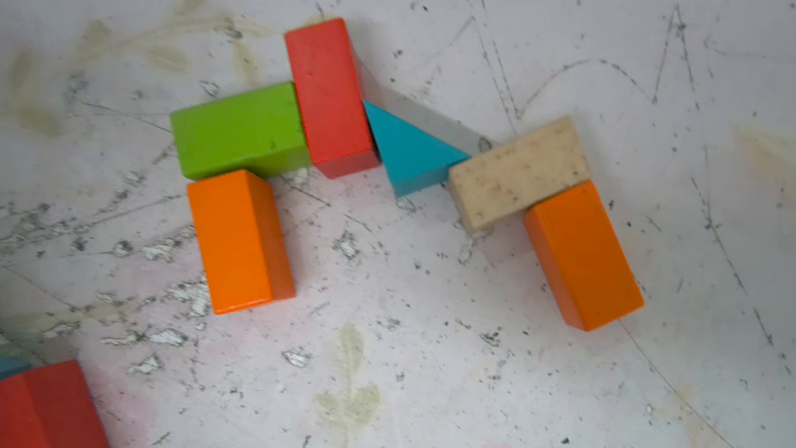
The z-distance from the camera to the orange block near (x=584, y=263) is 0.18 metres.
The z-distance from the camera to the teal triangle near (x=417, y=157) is 0.18 metres.
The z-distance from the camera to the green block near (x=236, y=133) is 0.18 metres.
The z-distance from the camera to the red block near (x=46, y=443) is 0.18 metres.
